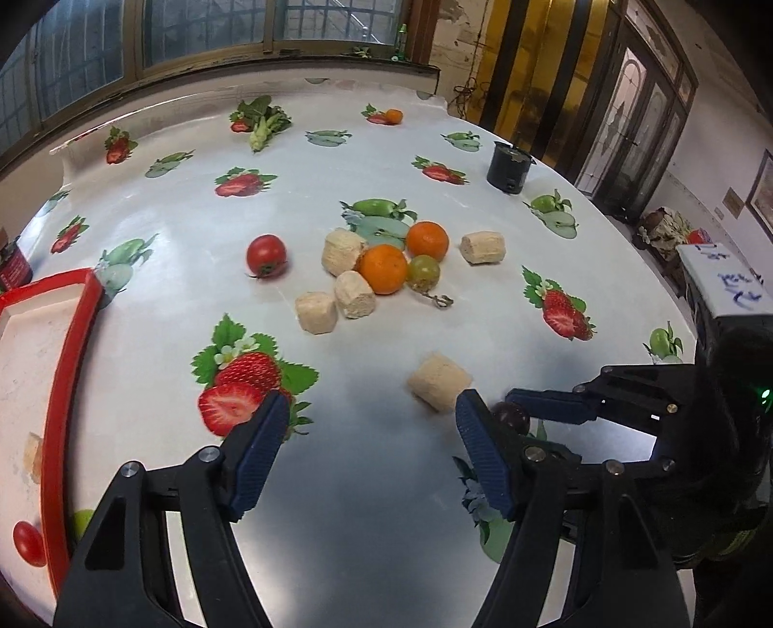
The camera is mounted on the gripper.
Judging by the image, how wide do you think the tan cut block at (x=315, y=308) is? about 2.5 cm
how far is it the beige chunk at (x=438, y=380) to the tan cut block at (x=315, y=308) about 8.5 cm
